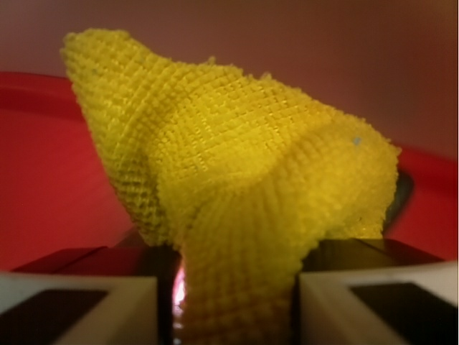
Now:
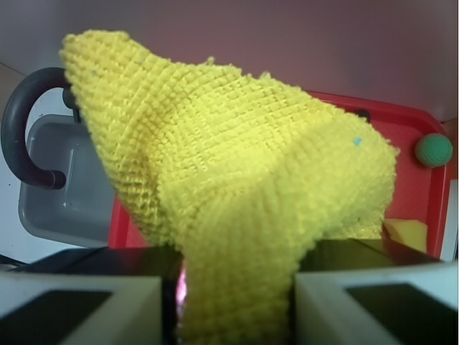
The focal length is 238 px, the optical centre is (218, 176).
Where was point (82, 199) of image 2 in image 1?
out of view
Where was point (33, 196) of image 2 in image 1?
out of view
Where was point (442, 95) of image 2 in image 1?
out of view
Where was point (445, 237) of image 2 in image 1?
out of view
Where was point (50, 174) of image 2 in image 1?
out of view
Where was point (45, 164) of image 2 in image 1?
out of view
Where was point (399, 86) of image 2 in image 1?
out of view
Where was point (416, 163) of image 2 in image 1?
out of view
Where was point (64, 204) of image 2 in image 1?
out of view
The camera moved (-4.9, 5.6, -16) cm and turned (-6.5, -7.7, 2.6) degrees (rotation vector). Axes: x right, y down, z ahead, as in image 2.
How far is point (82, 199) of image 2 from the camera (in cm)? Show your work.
Match in image 1: out of view, so can't triangulate
Depth ≈ 38.9 cm
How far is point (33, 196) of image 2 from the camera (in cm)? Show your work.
Match in image 1: out of view, so can't triangulate
Depth ≈ 35.9 cm
